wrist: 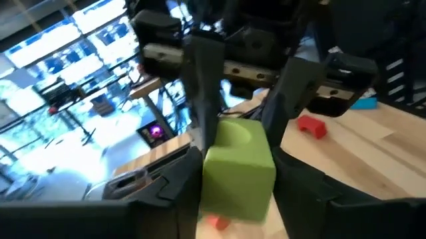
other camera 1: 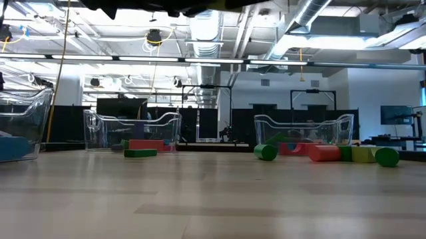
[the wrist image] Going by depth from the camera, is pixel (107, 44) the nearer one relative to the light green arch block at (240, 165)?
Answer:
No.
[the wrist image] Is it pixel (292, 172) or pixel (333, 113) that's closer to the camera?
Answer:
Pixel (292, 172).
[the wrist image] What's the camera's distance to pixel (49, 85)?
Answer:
356.1 centimetres.
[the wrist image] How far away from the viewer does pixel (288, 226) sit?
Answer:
8.3 centimetres.
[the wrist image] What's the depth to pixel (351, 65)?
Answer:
15.2 centimetres.
